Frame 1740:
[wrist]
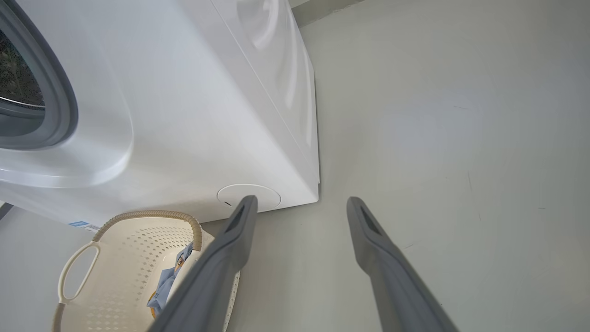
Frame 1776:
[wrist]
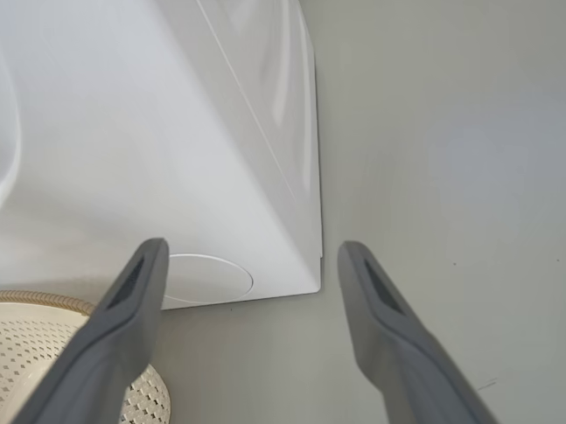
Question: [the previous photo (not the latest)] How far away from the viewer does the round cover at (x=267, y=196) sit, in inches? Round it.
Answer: 15 inches

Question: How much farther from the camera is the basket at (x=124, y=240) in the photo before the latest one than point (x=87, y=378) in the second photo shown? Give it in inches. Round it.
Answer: 15 inches

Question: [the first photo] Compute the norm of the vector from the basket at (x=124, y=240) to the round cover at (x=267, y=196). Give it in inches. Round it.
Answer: 13 inches

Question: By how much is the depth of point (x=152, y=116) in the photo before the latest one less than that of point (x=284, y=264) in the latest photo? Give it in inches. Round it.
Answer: 6 inches

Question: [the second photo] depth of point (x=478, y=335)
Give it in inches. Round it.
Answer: 15 inches

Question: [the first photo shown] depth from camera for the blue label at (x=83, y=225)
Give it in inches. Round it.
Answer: 19 inches

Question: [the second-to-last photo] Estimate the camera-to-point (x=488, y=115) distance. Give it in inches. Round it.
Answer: 15 inches

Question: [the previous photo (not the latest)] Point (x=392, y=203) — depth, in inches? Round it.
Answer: 14 inches

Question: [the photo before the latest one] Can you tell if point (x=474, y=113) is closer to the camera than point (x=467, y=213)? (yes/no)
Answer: no

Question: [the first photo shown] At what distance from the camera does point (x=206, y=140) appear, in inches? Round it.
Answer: 10 inches

